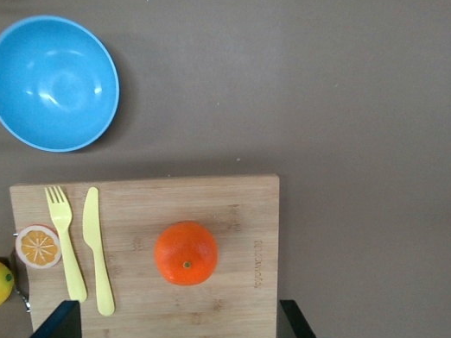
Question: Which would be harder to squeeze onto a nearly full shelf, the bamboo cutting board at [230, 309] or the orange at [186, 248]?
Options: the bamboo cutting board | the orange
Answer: the bamboo cutting board

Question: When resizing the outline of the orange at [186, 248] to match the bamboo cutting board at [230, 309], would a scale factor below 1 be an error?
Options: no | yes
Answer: yes

